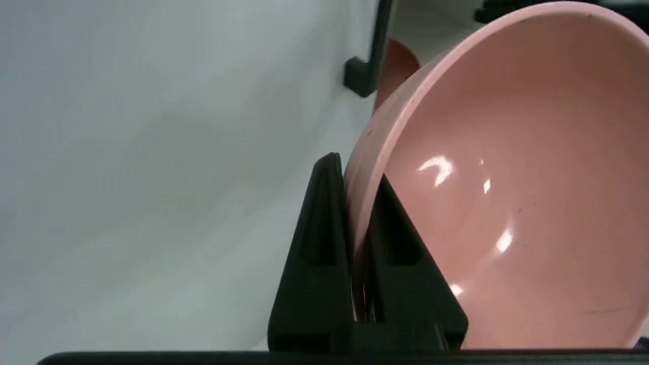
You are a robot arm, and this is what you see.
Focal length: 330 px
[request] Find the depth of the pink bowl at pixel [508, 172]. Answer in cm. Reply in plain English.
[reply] 17.1 cm or so.
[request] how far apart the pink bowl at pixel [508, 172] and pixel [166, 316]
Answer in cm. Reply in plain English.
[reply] I get 23.9 cm.
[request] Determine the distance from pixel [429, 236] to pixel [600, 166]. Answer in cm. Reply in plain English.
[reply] 8.6 cm or so.
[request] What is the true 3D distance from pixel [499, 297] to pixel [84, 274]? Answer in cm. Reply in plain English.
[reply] Estimated: 20.1 cm.
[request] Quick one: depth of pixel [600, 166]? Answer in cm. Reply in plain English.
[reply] 15.7 cm from the camera.
